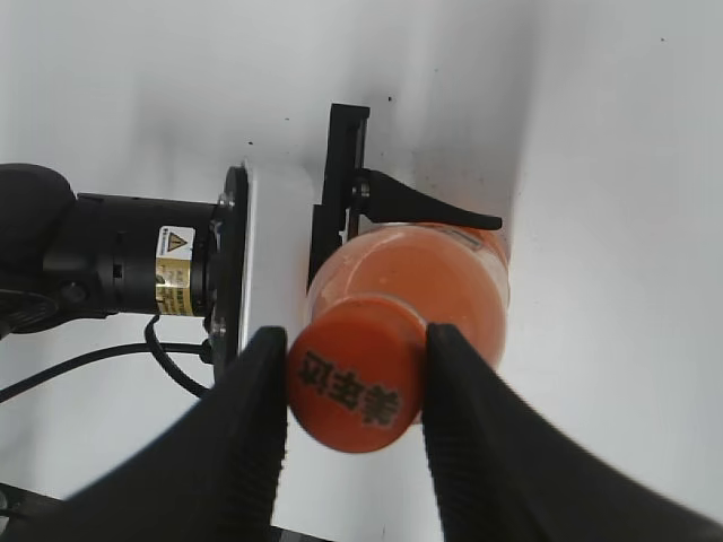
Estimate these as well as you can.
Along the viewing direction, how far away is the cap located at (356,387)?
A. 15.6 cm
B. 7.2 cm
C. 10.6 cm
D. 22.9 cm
C. 10.6 cm
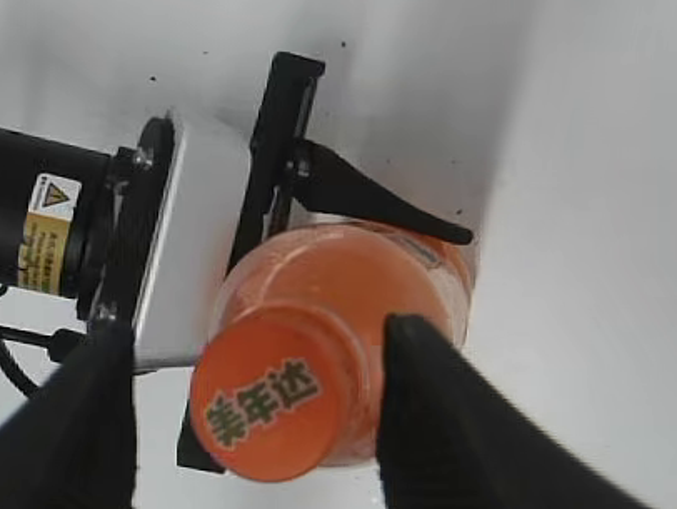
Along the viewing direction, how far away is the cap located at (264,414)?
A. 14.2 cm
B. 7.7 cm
A. 14.2 cm
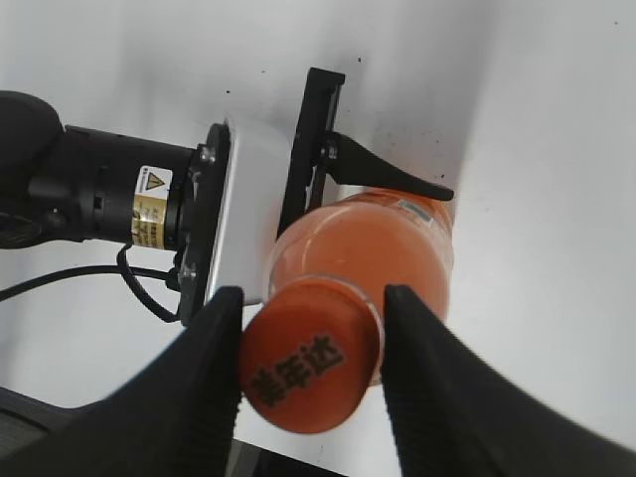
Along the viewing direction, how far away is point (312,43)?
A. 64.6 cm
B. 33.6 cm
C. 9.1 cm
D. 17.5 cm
B. 33.6 cm
